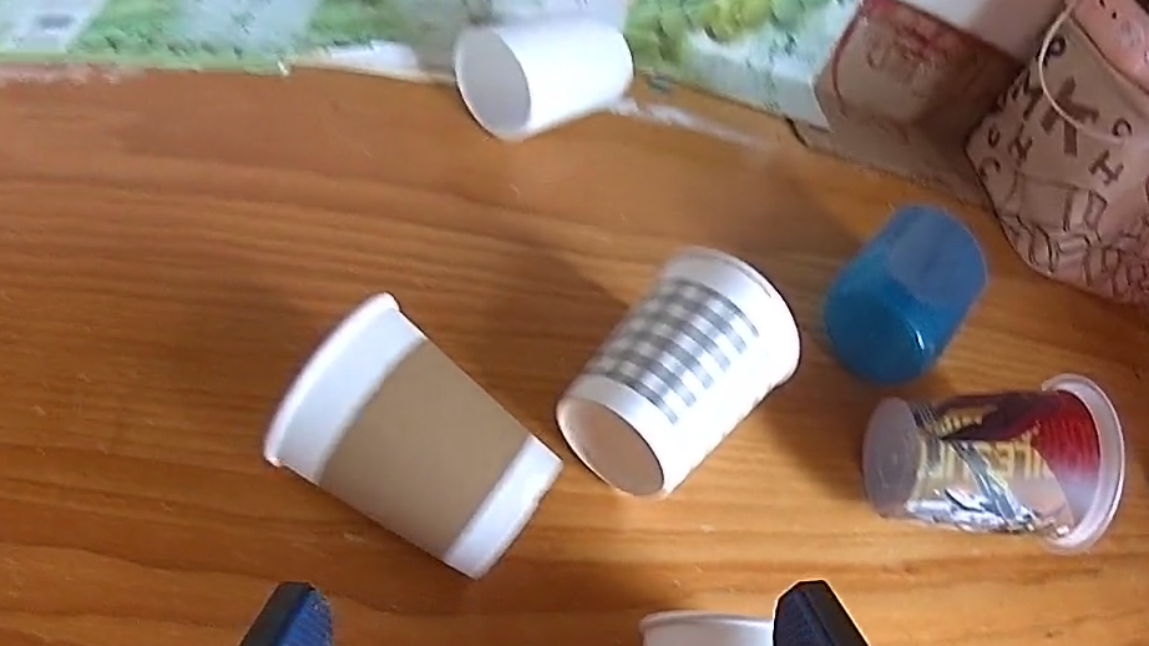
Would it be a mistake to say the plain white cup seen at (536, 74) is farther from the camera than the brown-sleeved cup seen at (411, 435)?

No

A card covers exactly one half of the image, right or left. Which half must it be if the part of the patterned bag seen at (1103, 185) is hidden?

Right

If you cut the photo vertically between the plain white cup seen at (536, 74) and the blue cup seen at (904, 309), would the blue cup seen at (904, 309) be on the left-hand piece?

No

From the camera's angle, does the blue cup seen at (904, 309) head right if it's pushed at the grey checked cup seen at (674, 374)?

No

